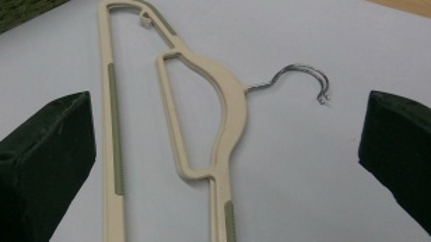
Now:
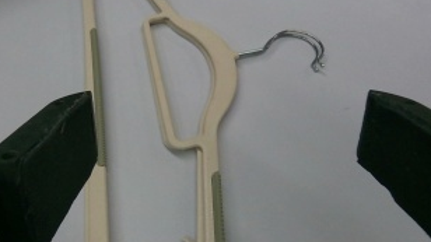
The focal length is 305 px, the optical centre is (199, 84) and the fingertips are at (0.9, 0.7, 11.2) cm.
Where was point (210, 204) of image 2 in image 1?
[224, 232]
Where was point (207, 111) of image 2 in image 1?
[219, 142]
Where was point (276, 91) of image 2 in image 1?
[284, 123]
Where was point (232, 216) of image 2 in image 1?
out of view
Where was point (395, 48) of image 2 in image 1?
[396, 81]
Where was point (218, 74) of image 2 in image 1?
[229, 106]
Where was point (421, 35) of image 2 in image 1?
[422, 69]
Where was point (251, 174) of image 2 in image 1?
[262, 203]
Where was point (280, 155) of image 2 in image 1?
[290, 185]
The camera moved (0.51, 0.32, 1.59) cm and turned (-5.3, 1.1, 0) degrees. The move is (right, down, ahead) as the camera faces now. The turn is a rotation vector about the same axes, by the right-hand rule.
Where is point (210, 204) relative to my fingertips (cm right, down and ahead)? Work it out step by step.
In image 1: (224, 232)
Lens distortion: small
With the camera's turn undone = (224, 232) rotated by (5.3, -1.1, 0) degrees = (217, 198)
Shift in x = 217 - 210 = 7 px, too small to triangulate
Depth by eye ~ 19.1 cm
Right of the camera = (x - centre x) * depth / focal length = (210 - 199) * 19.1 / 305 = 0.7 cm
Down from the camera = (y - centre y) * depth / focal length = (204 - 84) * 19.1 / 305 = 7.5 cm
From the fingertips = (right, down, depth) - fingertips = (0.7, 7.5, 19.1) - (0.9, 0.7, 11.2) = (-0.2, 6.8, 7.9) cm
Between the fingers? no
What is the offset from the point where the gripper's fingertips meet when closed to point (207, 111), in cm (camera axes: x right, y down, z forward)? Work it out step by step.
In image 1: (219, 142)
Lens distortion: small
With the camera's turn undone = (219, 142) rotated by (5.3, -1.1, 0) degrees = (213, 113)
Shift in x = 213 - 207 = 6 px, too small to triangulate
Depth by eye ~ 23.8 cm
Right of the camera = (x - centre x) * depth / focal length = (207 - 199) * 23.8 / 305 = 0.6 cm
Down from the camera = (y - centre y) * depth / focal length = (111 - 84) * 23.8 / 305 = 2.1 cm
From the fingertips = (right, down, depth) - fingertips = (0.6, 2.1, 23.8) - (0.9, 0.7, 11.2) = (-0.3, 1.4, 12.6) cm
Between the fingers? no
